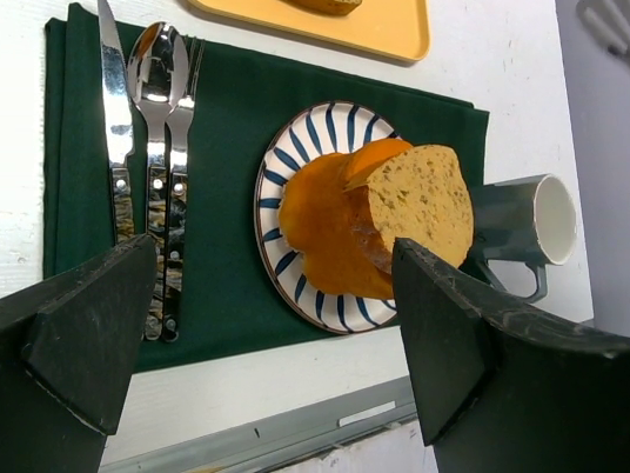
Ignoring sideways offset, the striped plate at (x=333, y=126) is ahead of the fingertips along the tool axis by 22.9 cm.
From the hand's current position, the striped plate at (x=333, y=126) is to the right.
